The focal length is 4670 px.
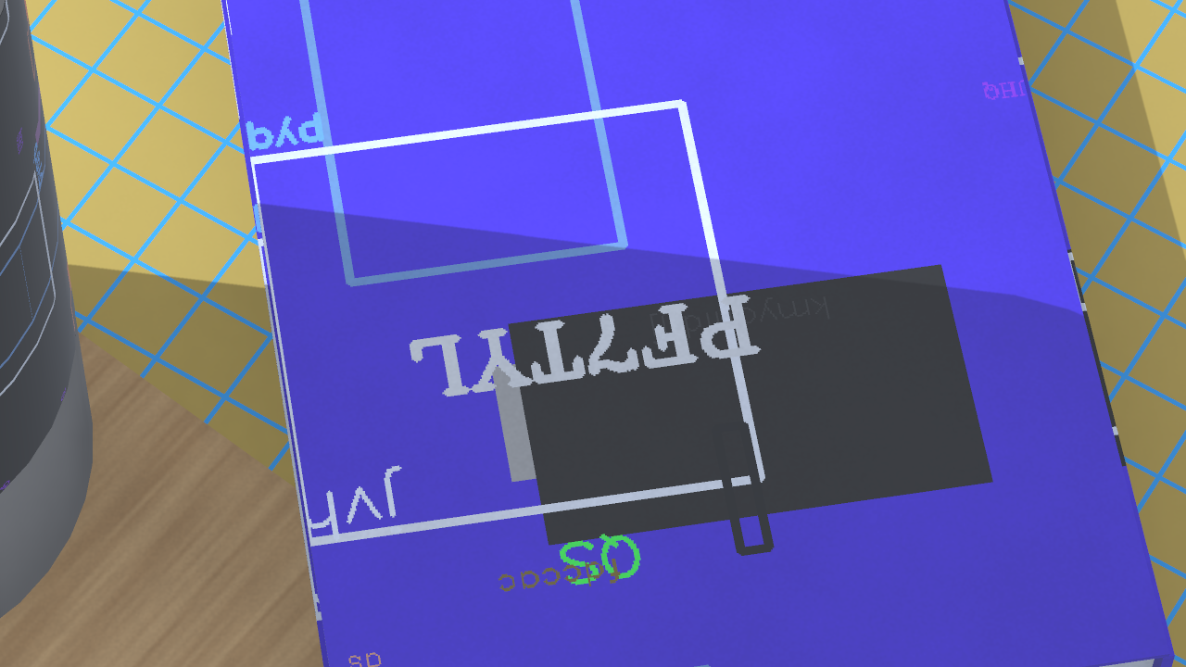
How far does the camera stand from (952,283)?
0.814 meters

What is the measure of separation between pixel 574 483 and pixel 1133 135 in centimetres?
14.0

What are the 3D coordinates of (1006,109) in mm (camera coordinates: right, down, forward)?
(74, -40, 832)

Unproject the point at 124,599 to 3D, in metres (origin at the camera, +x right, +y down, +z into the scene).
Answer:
(-0.082, 0.046, 0.813)

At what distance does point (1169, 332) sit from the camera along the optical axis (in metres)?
0.844

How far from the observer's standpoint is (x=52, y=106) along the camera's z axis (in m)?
0.864

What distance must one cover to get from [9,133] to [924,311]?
18.0cm

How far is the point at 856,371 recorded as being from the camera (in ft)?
2.641

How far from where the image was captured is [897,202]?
822 mm

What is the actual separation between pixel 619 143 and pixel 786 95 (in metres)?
0.032

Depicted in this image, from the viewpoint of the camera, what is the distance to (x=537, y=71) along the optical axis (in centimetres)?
83.5

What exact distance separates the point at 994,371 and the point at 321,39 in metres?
0.136

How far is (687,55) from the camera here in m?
0.837

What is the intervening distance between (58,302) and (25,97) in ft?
0.203

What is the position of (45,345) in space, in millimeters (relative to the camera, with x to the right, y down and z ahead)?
(-90, 2, 766)

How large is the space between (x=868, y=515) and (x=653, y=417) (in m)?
0.041

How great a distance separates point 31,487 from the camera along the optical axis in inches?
31.04

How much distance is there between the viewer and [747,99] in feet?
2.731
